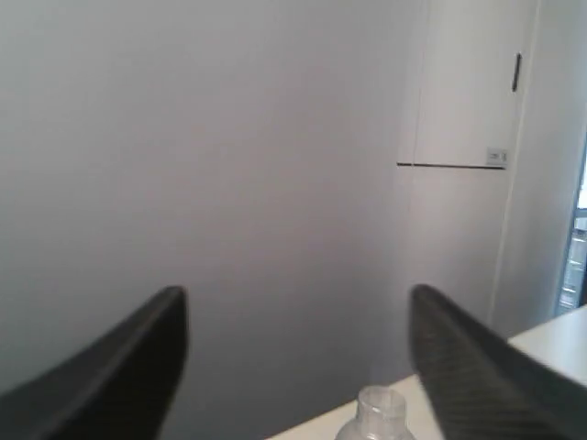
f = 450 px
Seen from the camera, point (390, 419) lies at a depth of 14.7 in.
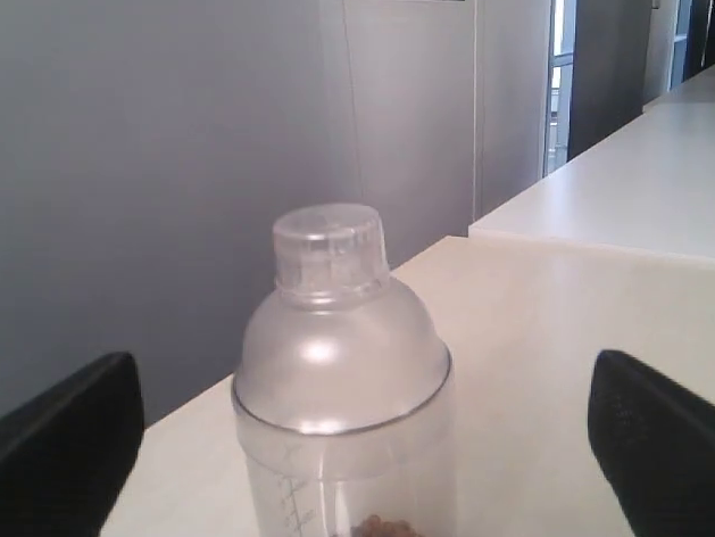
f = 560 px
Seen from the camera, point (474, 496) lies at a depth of 14.7 in.
